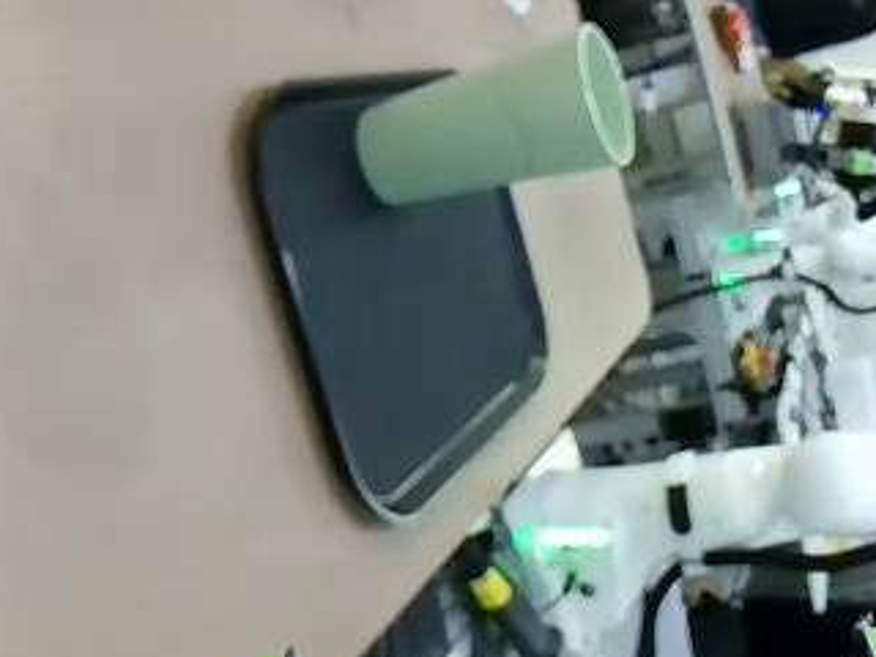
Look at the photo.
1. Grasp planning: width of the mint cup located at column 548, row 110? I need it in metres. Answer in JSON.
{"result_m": 0.073}
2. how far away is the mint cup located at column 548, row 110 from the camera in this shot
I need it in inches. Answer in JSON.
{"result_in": 22.1}
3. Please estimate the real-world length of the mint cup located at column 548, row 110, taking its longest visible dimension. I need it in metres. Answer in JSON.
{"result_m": 0.174}
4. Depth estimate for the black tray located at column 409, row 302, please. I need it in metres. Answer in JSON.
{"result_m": 0.644}
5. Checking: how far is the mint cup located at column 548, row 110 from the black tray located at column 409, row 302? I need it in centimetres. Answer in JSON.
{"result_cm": 16.1}
